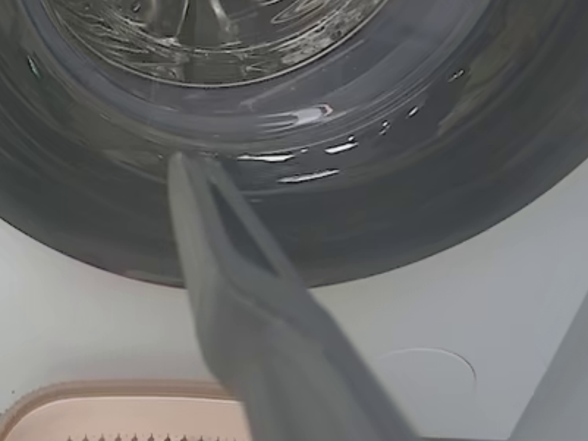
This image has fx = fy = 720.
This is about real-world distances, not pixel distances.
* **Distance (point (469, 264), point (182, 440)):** 26 cm
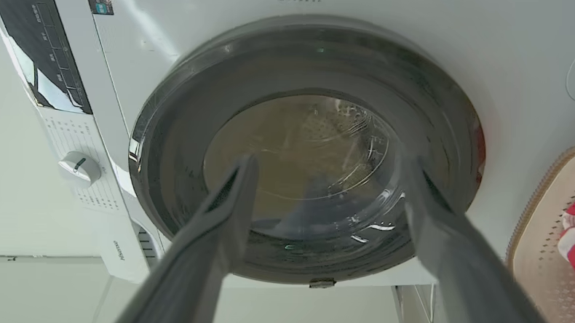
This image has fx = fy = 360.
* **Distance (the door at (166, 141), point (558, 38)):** 50 cm
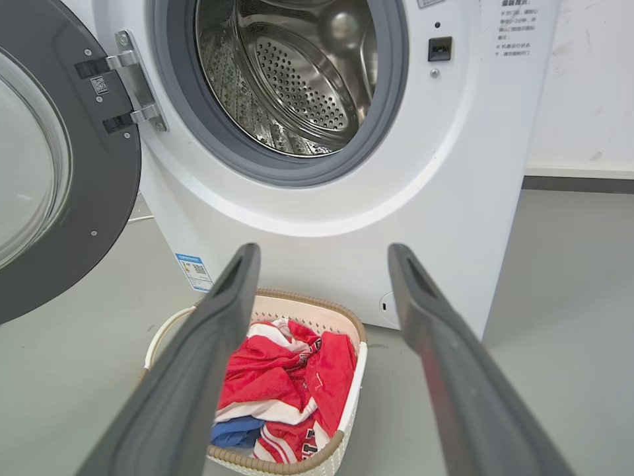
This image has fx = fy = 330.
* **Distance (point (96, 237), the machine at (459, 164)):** 51 cm
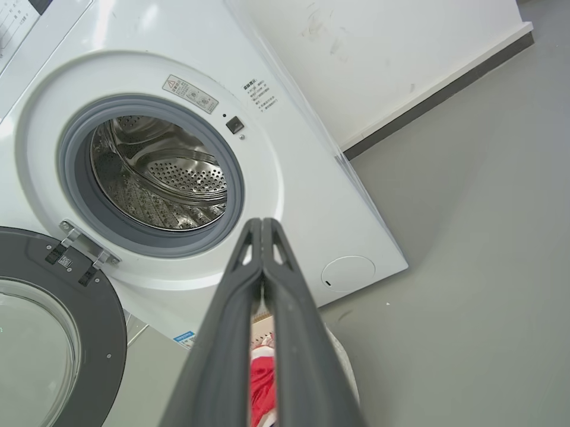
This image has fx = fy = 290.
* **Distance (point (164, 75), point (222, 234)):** 30 cm
